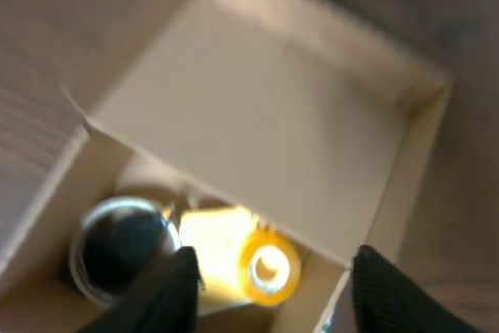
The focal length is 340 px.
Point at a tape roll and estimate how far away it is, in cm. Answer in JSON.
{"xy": [269, 259], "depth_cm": 27.3}
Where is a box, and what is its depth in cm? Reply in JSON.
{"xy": [258, 105], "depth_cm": 23.4}
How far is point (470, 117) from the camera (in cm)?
32.9
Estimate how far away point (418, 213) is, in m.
0.320
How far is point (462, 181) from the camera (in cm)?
32.5
